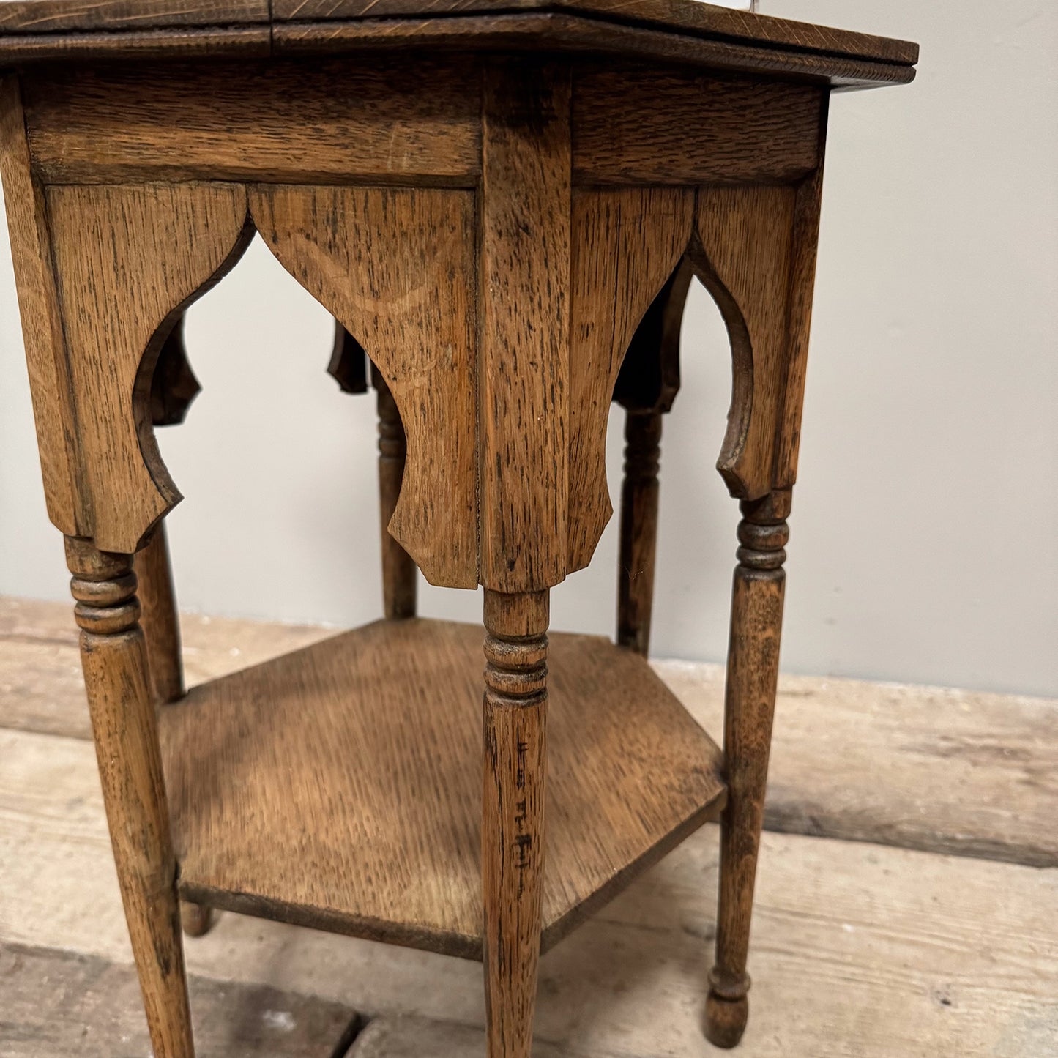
The estimated length of the turned wooden leg near column 748, row 748 is 30 cm.
In camera coordinates, the table side panel near column 691, row 128 has a depth of 67 cm.
Going straight from the turned wooden leg near column 748, row 748 to the carved arch detail near column 402, row 337 covers 33 cm.
The picture puts the carved arch detail near column 402, row 337 at a depth of 65 cm.
From one end to the other, the carved arch detail near column 402, row 337 is roughly 18 cm.
